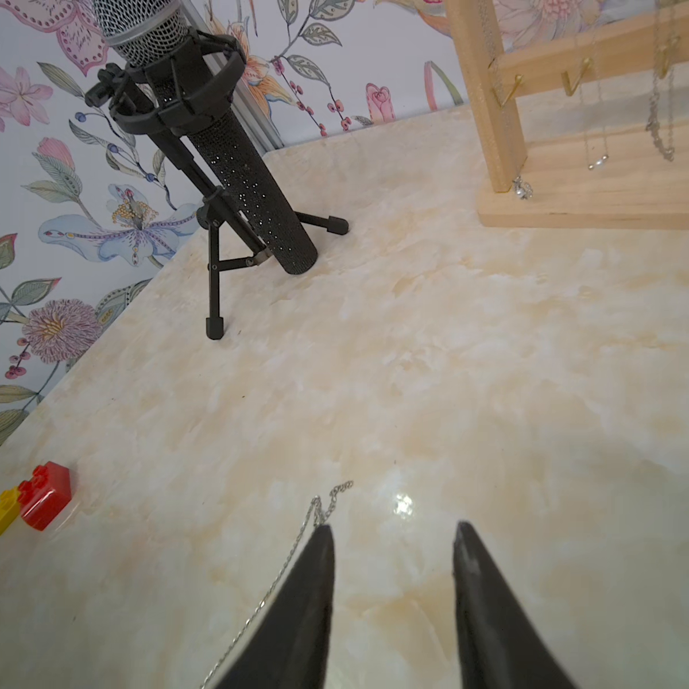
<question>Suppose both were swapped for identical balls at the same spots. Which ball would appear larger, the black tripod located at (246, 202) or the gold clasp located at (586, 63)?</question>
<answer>the gold clasp</answer>
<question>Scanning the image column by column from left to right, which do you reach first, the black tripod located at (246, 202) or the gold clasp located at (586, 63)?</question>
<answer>the black tripod</answer>
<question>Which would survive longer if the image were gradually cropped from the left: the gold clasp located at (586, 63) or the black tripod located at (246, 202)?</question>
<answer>the gold clasp</answer>
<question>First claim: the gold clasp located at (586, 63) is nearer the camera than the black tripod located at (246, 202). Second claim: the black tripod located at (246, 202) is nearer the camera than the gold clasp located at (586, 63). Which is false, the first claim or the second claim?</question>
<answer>the second claim</answer>
